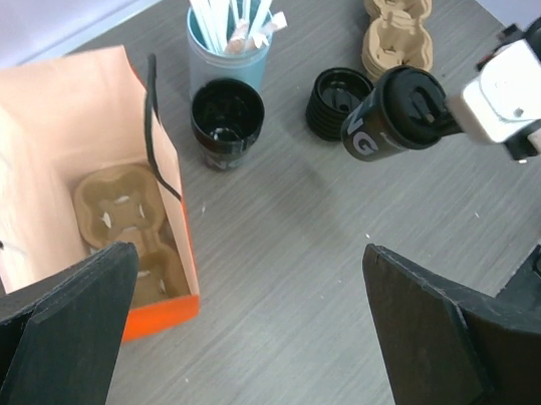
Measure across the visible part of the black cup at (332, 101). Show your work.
Physical size ≈ 10.5 cm
Endpoints: (313, 132), (353, 70)
Size in the image = √((353 - 313)² + (132 - 70)²) = 74 px
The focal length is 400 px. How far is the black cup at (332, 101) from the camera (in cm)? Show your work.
Depth = focal length · physical size / size in the image = 400 · 10.5 / 74 = 56.8 cm
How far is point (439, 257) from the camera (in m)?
0.58
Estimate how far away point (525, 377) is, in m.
0.06
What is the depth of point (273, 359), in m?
0.51
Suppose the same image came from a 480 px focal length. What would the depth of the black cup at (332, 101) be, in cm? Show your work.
Depth = focal length · physical size / size in the image = 480 · 10.5 / 74 = 68.1 cm
